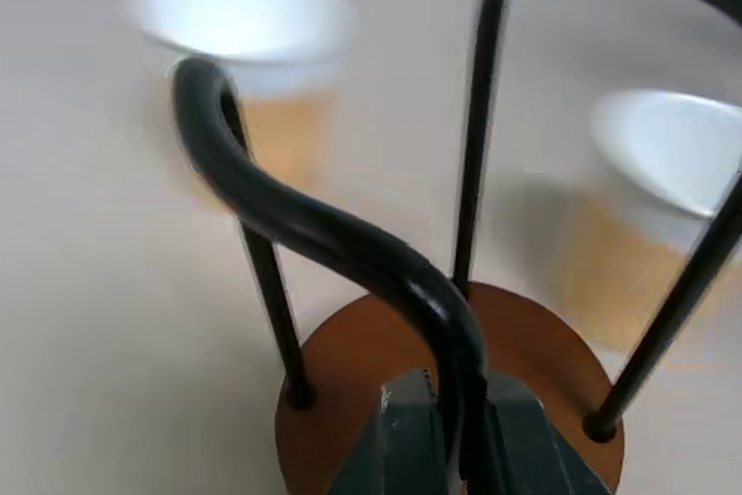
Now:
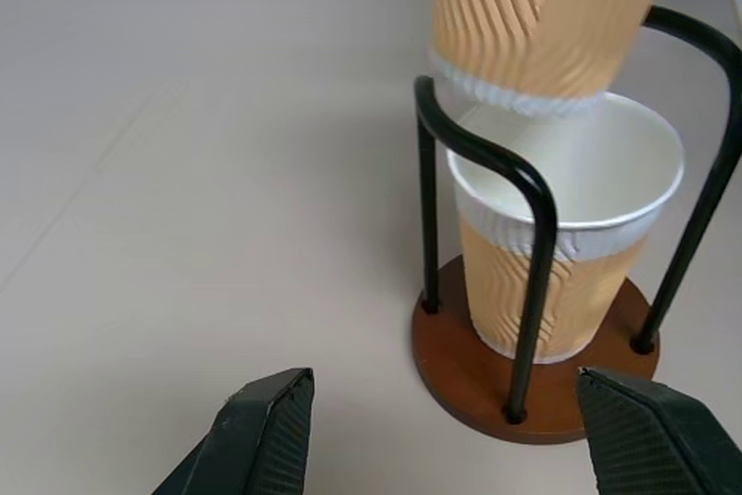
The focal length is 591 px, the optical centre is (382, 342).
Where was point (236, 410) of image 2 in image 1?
on the gripper
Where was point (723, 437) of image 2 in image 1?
on the gripper
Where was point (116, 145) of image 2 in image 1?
hidden
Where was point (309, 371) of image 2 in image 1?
on the gripper
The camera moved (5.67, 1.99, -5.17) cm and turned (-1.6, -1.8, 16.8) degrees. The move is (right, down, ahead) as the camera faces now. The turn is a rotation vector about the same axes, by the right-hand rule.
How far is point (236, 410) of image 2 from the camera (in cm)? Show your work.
Match in image 1: it moves with the camera, so can't triangulate
Estimated depth ≈ 7.8 cm
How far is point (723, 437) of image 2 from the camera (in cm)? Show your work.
Match in image 1: it moves with the camera, so can't triangulate
Estimated depth ≈ 7.2 cm
